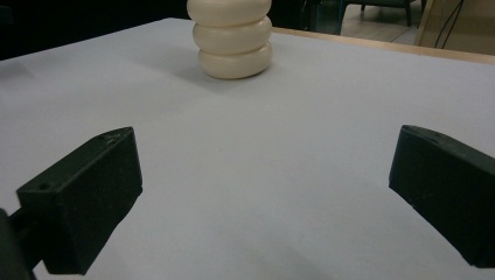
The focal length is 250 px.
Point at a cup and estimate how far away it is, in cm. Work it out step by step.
Location: (234, 40)
Edges: (194, 39), (267, 39)
Apparent size = 267 - 194 = 73 px
Actual size ≈ 9.1 cm
Depth = focal length * actual size / apparent size = 250 * 9.1 / 73 = 31.2 cm
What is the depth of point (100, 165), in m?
0.069
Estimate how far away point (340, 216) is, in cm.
15.5
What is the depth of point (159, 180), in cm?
19.5
